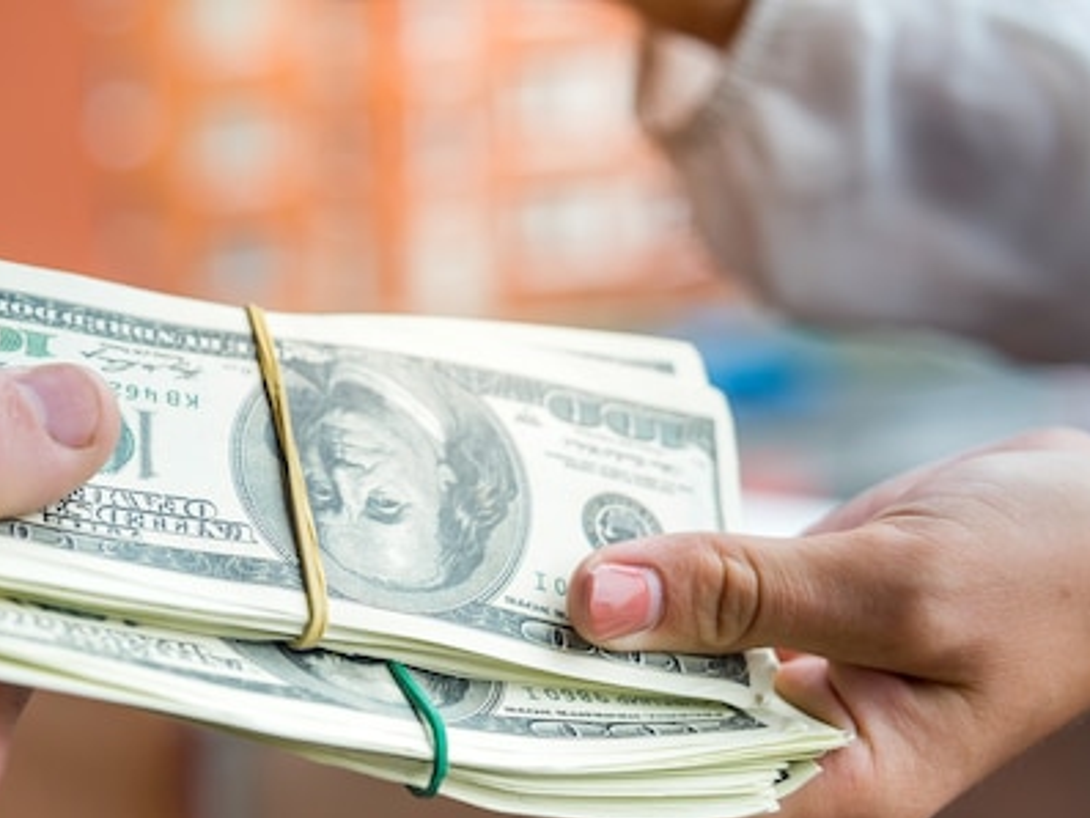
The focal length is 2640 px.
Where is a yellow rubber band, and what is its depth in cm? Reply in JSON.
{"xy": [292, 484], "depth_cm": 42.2}
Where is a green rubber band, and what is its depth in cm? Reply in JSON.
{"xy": [429, 723], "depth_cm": 39.8}
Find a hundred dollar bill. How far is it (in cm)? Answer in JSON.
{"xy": [350, 706], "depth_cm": 39.6}
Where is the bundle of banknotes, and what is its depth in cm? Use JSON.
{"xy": [388, 511], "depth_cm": 43.2}
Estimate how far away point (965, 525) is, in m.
0.420
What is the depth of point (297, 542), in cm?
41.6
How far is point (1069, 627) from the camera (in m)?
0.435
